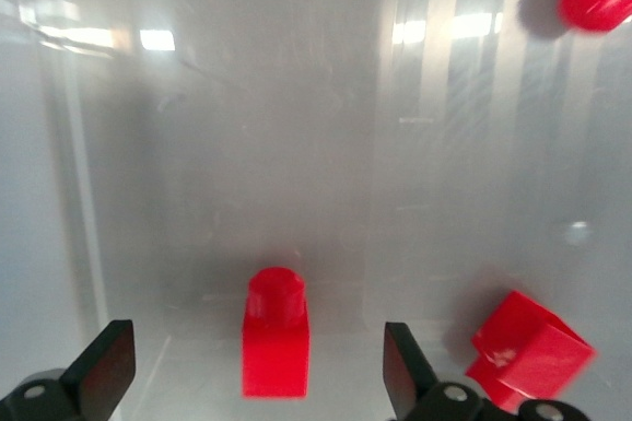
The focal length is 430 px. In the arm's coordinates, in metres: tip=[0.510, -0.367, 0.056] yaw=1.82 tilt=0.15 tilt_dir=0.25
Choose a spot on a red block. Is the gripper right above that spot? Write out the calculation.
Red block: at (277, 334)
Spot straight below the gripper: (262, 306)
Error right in the image ~ 0.007 m
Error up in the image ~ -0.011 m
Image right, in the arm's axes = (cos(yaw), sin(yaw)) = (cos(1.82), sin(1.82)) = (-0.247, 0.969)
Image up, in the arm's axes = (-sin(yaw), cos(yaw)) = (-0.969, -0.247)
Move = error right * image right + error up * image up = 0.007 * (-0.247, 0.969) + (-0.011) * (-0.969, -0.247) = (0.009, 0.009) m
New position = tip + move = (0.510, -0.367) + (0.009, 0.009) = (0.519, -0.358) m
Distance to move = sqrt(0.009**2 + 0.009**2) = 0.013 m
Lined up (within 0.02 m)? 0.013 < 0.02, so yes
